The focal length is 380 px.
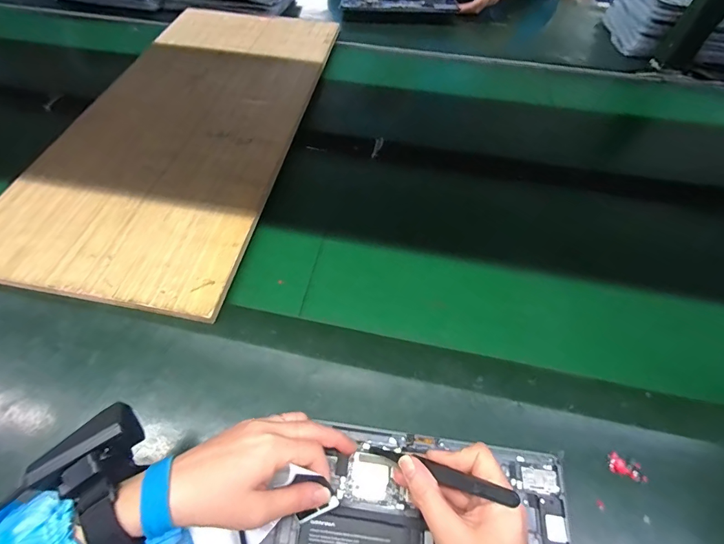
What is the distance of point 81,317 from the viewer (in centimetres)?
40.8

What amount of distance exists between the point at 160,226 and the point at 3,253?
0.18 meters

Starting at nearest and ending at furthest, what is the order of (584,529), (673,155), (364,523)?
(364,523) < (584,529) < (673,155)

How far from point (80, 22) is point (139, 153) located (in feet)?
2.18

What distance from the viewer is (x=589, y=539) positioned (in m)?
0.33

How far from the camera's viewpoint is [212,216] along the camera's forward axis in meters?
0.48

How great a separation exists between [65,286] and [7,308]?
0.07 m

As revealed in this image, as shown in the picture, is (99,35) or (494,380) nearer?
(494,380)

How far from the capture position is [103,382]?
371mm

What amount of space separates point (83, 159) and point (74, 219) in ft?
0.39

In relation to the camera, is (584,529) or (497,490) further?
(584,529)

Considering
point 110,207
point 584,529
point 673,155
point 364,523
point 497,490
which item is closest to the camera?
point 497,490

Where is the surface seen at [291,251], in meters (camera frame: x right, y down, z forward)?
(-0.092, -0.027, 0.483)

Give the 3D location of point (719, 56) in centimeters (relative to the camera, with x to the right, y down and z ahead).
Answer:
(68.1, -41.3, 78.3)

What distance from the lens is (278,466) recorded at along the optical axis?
0.27 meters

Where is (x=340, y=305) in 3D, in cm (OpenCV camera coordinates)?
(-2.6, 3.9, 44.5)

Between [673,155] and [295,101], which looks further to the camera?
[673,155]

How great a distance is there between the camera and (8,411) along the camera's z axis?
1.141 ft

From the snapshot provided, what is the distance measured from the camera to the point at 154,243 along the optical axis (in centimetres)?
44.6

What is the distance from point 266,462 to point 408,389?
16.9cm

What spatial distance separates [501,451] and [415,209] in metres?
0.41

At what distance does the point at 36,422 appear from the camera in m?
0.34

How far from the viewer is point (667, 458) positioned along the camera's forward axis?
0.37 metres
